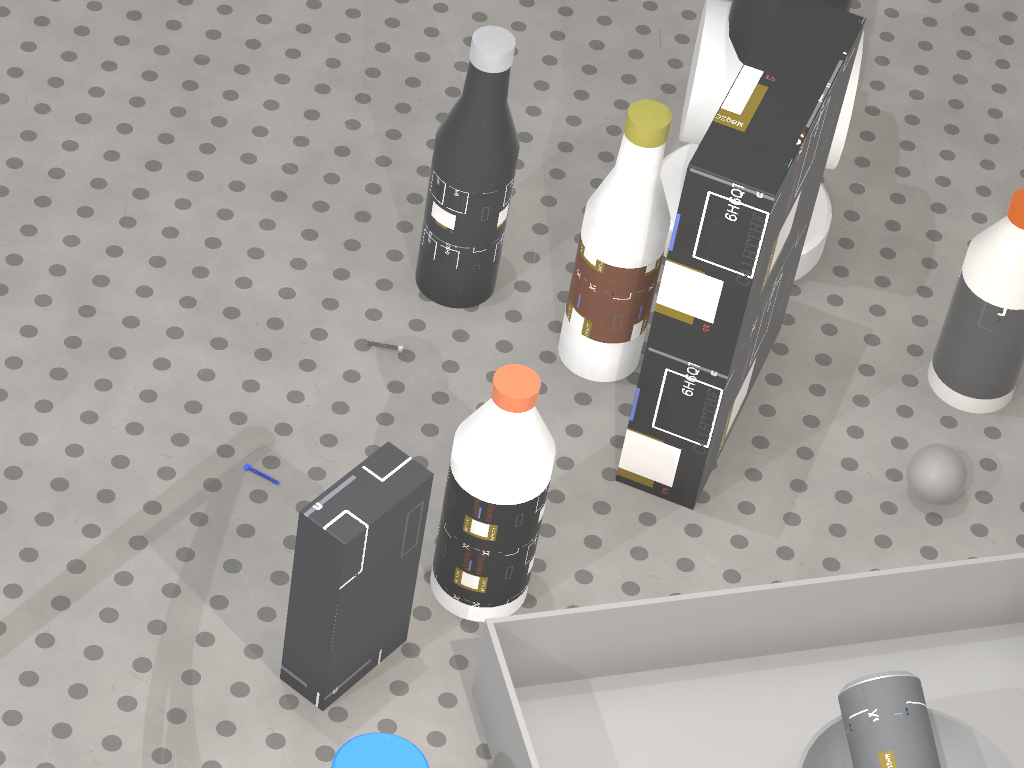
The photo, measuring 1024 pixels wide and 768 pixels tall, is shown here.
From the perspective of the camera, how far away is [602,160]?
231.4 centimetres

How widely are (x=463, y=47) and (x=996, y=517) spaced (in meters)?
0.597

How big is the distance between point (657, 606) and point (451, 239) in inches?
14.03

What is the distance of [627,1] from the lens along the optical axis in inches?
96.59

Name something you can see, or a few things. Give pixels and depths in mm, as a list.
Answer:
- box (737,247): 1897 mm

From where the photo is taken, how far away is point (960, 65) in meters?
2.452

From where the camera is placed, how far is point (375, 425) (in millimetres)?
2090

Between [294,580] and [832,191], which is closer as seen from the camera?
[294,580]

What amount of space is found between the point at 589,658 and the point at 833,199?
1.758 feet

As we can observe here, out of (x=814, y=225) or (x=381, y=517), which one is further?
(x=814, y=225)

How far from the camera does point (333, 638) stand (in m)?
1.858

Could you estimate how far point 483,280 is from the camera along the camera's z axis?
216.8cm

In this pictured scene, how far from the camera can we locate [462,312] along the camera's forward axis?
7.148ft

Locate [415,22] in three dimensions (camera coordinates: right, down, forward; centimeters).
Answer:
(-7.8, -29.2, 240.0)

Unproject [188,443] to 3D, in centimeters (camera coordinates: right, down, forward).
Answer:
(-22.4, 4.1, 205.6)

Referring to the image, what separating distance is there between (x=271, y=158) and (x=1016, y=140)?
0.603 meters

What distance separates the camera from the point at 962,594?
6.542 ft

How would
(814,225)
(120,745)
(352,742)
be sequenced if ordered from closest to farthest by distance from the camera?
(352,742), (120,745), (814,225)
